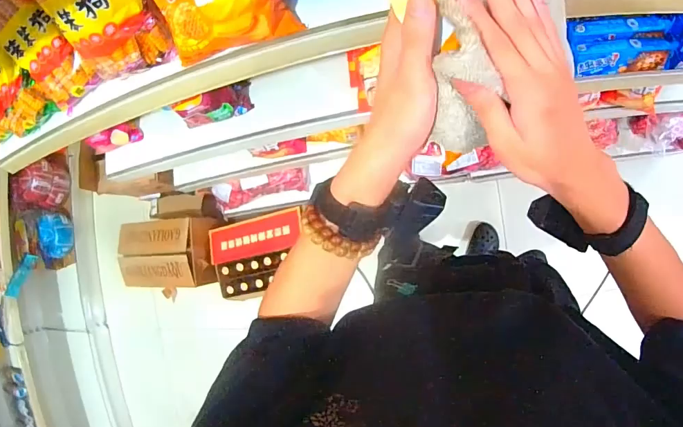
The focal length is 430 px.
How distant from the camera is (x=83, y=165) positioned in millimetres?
1260

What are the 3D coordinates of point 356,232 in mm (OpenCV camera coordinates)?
(13, 16, 355)

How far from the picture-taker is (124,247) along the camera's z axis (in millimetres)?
1549

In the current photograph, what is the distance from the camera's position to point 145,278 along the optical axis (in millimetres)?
1527

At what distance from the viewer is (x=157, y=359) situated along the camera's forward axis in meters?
1.968

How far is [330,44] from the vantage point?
0.484 meters

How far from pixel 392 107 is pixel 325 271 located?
15.9cm

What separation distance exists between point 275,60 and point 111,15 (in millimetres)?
216

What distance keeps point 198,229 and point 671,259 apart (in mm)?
1459

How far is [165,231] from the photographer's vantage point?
146.0 centimetres

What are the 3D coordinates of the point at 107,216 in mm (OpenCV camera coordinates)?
(-1236, 14, 1997)

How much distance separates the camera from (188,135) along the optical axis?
94.3 centimetres

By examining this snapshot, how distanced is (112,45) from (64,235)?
1.749 metres

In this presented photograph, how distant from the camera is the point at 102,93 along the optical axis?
0.548 m

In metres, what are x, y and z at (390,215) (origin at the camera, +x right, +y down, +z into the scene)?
(0.042, 0.001, 0.363)

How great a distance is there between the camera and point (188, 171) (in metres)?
1.211

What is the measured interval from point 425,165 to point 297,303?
92.0cm
